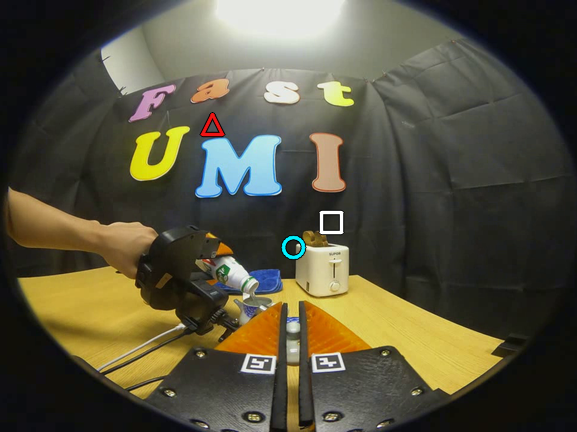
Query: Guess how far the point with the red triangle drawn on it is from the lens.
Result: 0.808 meters.
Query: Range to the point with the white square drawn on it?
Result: 0.782 meters.
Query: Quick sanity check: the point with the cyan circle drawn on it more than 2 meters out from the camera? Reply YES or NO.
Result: NO.
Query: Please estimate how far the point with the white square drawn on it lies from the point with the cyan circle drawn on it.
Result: 0.199 meters.
